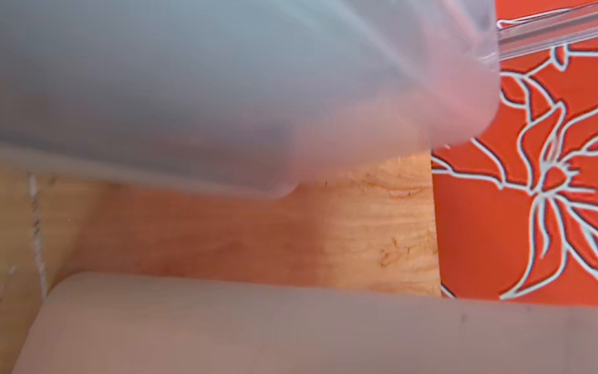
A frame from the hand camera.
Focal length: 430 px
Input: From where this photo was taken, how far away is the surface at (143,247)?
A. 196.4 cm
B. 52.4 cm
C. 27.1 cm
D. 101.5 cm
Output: C.
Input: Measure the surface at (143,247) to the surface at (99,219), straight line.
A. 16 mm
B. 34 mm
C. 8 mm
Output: B.
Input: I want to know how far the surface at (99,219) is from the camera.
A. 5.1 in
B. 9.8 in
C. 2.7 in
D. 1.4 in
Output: B.
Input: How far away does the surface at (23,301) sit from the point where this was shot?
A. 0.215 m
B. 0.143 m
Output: A.
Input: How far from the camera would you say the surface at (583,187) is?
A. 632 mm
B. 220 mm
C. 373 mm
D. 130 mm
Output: A.
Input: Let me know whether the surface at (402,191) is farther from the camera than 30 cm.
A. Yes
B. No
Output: A.
